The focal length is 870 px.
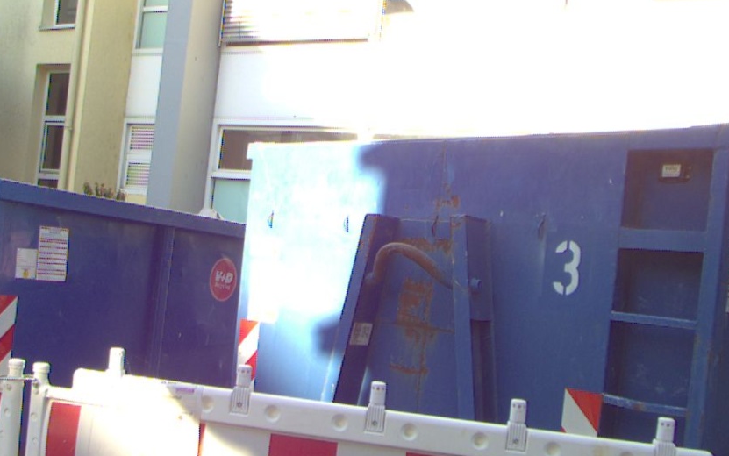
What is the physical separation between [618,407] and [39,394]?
306 centimetres

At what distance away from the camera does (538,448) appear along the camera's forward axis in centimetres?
345

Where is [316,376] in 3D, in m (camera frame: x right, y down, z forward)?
(-0.24, 0.69, 4.14)

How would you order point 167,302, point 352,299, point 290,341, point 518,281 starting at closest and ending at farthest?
1. point 518,281
2. point 352,299
3. point 290,341
4. point 167,302

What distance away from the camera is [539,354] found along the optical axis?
3.51 metres

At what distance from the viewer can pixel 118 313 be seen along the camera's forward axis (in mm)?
5113

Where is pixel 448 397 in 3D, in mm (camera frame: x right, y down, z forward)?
(353, 700, 3712)

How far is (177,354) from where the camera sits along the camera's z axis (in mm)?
5611

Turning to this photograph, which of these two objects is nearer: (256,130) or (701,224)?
(701,224)

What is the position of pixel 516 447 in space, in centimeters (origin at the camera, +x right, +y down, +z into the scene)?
(60, 85, 351)

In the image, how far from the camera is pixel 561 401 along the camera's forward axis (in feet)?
11.2

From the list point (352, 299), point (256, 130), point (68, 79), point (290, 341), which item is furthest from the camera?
point (68, 79)

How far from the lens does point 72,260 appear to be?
15.6 ft

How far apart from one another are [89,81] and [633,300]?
1026cm

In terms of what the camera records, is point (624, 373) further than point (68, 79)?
No

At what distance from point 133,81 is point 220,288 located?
7801 millimetres

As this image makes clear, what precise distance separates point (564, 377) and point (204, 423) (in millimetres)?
3186

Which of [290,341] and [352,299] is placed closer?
[352,299]

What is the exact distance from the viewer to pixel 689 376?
3.30 meters

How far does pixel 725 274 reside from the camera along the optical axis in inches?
123

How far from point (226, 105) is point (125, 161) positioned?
1.92 meters

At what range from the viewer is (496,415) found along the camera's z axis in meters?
3.56

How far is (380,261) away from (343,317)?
48 centimetres
